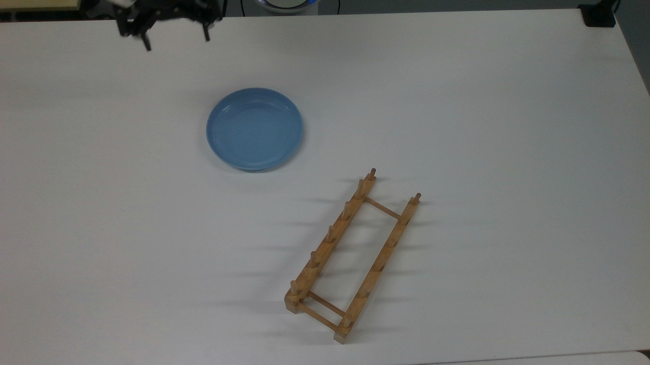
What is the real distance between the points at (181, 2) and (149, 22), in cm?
5.6
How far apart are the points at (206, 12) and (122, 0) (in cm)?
18.1
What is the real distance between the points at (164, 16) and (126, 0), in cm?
13.3
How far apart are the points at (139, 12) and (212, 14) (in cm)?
10.5
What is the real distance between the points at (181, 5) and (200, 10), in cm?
4.9
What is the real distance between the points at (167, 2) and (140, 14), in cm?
8.5
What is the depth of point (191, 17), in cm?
67.5
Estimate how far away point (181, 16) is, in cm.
67.5
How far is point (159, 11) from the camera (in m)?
0.645
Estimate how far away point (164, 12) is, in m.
0.659
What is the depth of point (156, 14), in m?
0.649
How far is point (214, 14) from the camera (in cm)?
68.8
